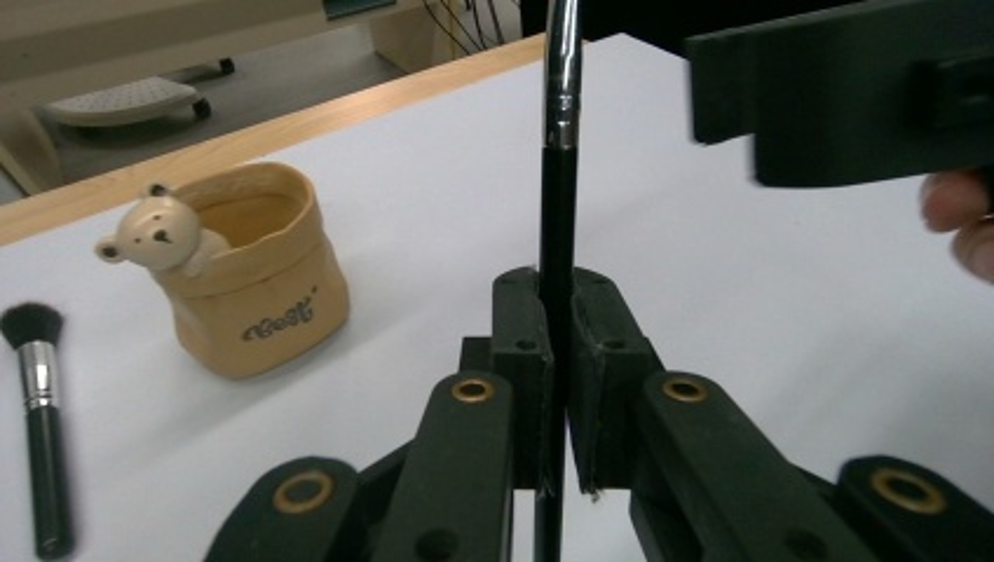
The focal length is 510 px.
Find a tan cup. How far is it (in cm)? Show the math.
Position in the image: (261, 291)
Opposite edges: (178, 190), (318, 341)
Size in the image = √((318 − 178)² + (341 − 190)²) = 206 px
Actual size ≈ 9.7 cm
Depth = focal length × actual size ÷ size in the image = 510 × 9.7 ÷ 206 = 24.0 cm
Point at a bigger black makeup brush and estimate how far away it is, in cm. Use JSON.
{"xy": [38, 410], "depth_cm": 23.2}
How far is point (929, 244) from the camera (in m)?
0.309
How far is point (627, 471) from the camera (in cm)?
7.9
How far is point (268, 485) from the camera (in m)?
0.057
